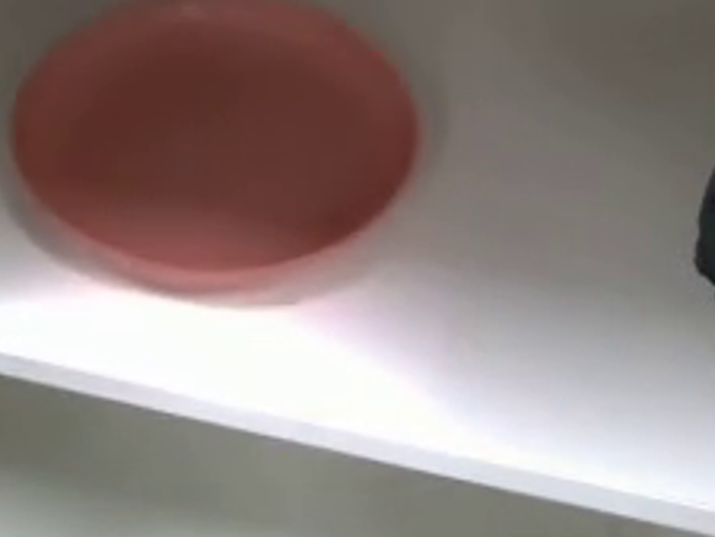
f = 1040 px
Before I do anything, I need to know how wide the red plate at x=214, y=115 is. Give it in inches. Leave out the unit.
5.8

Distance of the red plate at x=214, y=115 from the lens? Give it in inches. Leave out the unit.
16.6

